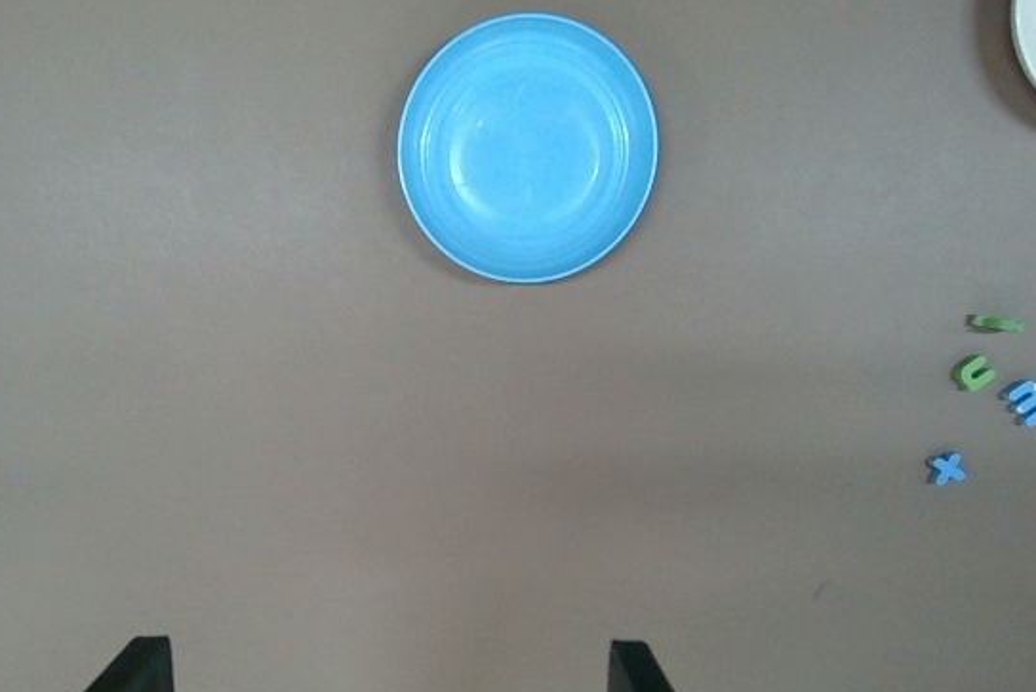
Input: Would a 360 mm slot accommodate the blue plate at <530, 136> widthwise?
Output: Yes.
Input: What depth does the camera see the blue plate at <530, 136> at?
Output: About 0.59 m.
